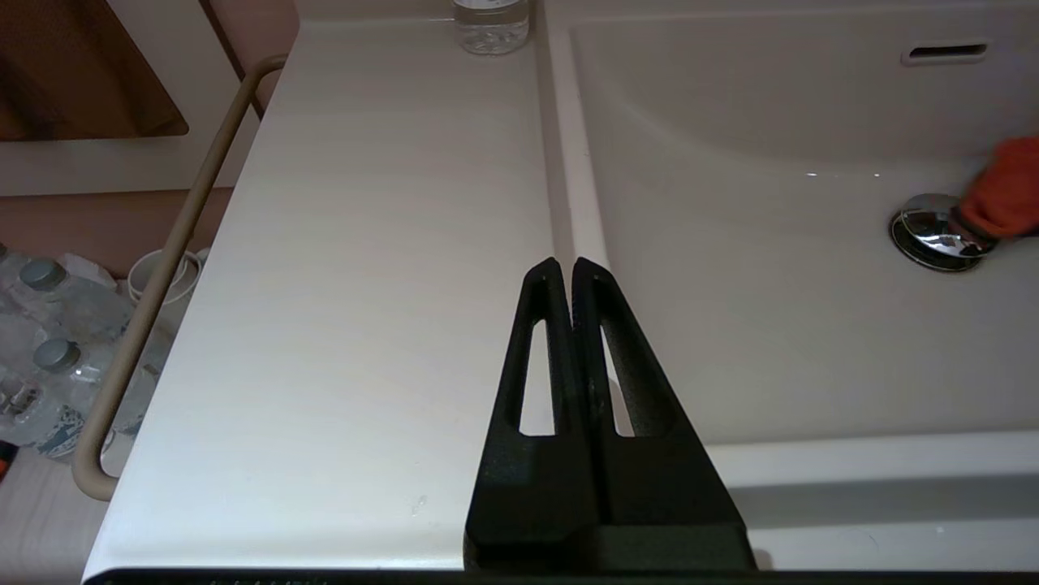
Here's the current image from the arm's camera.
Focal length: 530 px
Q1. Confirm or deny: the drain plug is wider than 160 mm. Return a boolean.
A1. False

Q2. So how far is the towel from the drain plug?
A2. 50 mm

